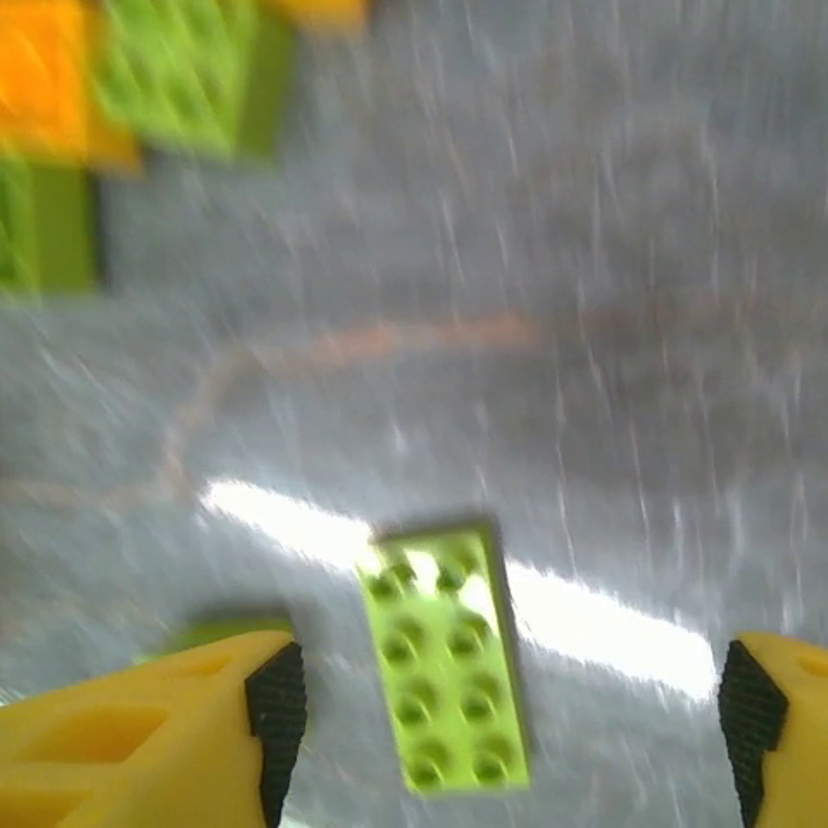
Q1. To point the jaws dead-on at the orange brick @ (x=23, y=52), how much should they move horizontally and vertically in the tool frame?
A. 0.103 m right, then 0.078 m up B. 0.103 m left, then 0.078 m up C. 0.103 m left, then 0.078 m down D. 0.103 m right, then 0.078 m down
A1. B

Q2. Along the gripper's forward direction, how far do the fingertips have left to the long lime green brick @ (x=432, y=585)?
A. 0.096 m B. 0.055 m
A2. B

Q3. What direction, left or right, puts the gripper in line with the long lime green brick @ (x=432, y=585)?
A. left B. right
A3. A

Q4. Find the depth of the orange brick @ (x=23, y=52).
A. 0.831 m B. 0.460 m C. 0.254 m D. 0.141 m
A4. D

